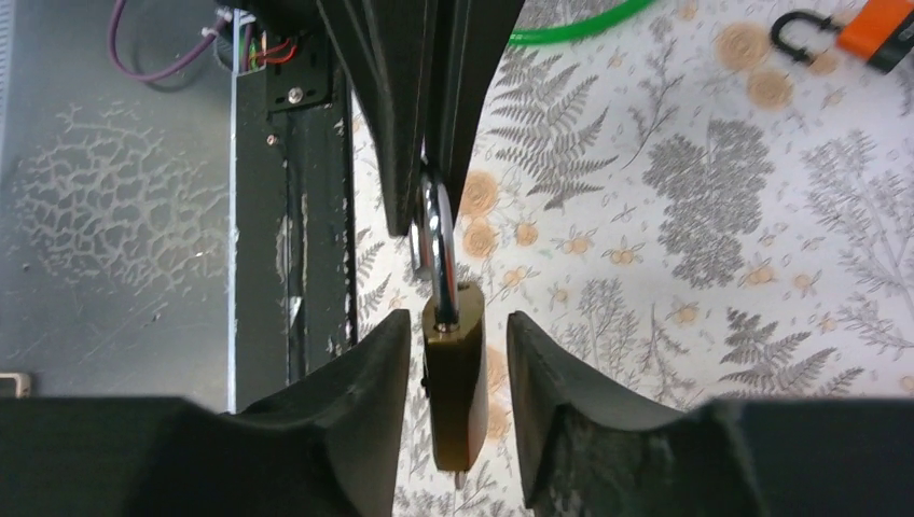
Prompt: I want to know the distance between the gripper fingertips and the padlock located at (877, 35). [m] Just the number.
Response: 0.378

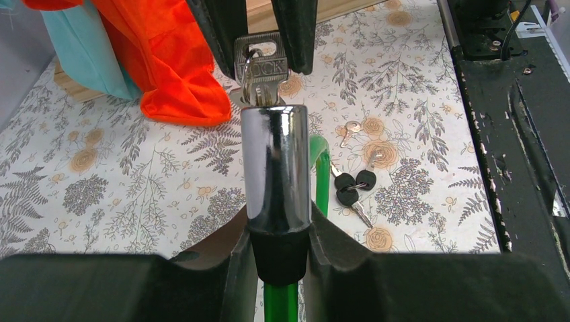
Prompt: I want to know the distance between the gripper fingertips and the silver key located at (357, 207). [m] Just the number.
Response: 0.189

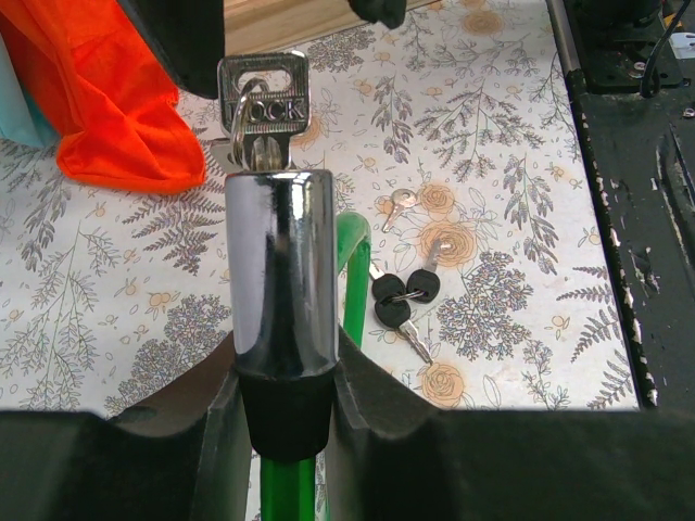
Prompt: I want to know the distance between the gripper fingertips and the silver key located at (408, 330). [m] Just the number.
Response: 0.189

